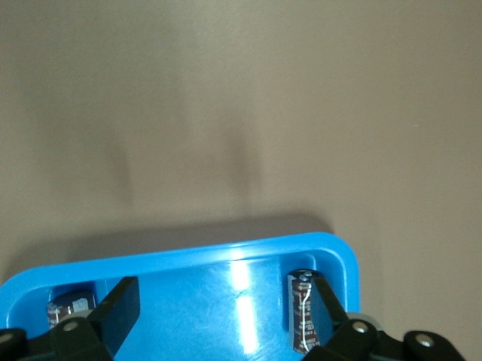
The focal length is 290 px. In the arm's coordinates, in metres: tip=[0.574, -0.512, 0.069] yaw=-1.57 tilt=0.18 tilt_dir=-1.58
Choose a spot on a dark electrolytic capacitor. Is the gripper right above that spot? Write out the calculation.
Dark electrolytic capacitor: at (303, 338)
Spot straight below the gripper: (217, 266)
Gap right in the image ≈ 0.068 m
Gap up in the image ≈ -0.068 m
Image right, in the arm's axes = (cos(yaw), sin(yaw)) = (cos(-1.57), sin(-1.57)) = (0.001, -1.000)
Image up, in the arm's axes = (-sin(yaw), cos(yaw)) = (1.000, 0.001)
Move = gap right × image right + gap up × image up = 0.068 × (0.001, -1.000) + (-0.068) × (1.000, 0.001) = (-0.068, -0.068) m
Target = tip + move = (0.574, -0.512) + (-0.068, -0.068) = (0.506, -0.580) m
Distance to move = √((-0.068)² + (-0.068)²) = 0.096 m
Lined up (within 0.02 m)? 0.096 ≥ 0.02, so no
